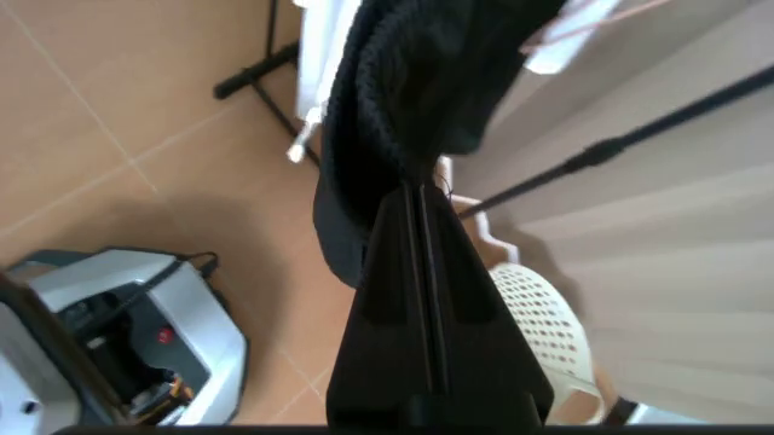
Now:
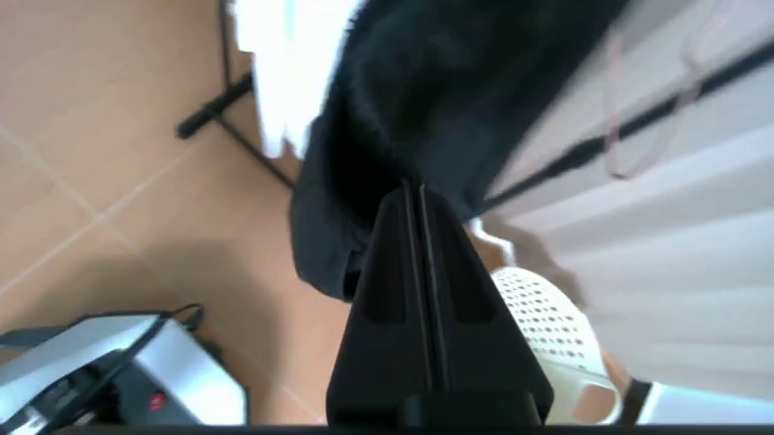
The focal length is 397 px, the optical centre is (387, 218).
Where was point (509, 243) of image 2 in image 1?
[513, 242]
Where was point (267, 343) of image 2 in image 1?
[271, 304]
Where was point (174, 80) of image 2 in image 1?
[218, 42]
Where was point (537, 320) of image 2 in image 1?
[533, 323]
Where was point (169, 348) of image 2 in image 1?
[182, 289]
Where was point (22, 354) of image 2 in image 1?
[50, 272]
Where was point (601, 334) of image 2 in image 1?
[595, 344]
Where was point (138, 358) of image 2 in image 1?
[152, 293]
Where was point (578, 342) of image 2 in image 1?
[571, 348]
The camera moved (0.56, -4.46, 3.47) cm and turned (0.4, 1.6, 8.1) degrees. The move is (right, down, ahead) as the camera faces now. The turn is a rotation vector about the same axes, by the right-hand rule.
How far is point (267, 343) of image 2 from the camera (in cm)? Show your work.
Same point in image 1: (271, 304)
Lens distortion: small
Without the rotation = (271, 304) rotated by (-0.4, -1.6, -8.1) degrees = (272, 324)
Shift in y = 324 - 343 = -19 px
Pixels from centre = 324 - 218 = 106 px
Depth = (focal length × move down - pixels from centre × move ahead) / shift = (397 × (-4.46) - 106 × 3.47) / (-19) = (-1770.62 - 367.82) / (-19) = -2138.44 / (-19) = 112.5 cm
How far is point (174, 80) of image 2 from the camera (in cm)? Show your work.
Same point in image 1: (218, 42)
Lens distortion: small
Without the rotation = (218, 42) rotated by (-0.4, -1.6, -8.1) degrees = (182, 70)
Shift in y = 70 - 80 = -10 px
Pixels from centre = 70 - 218 = -148 px
Depth = (focal length × move down - pixels from centre × move ahead) / shift = (397 × (-4.46) - (-148) × 3.47) / (-10) = (-1770.62 - (-513.56)) / (-10) = -1257.06 / (-10) = 125.7 cm
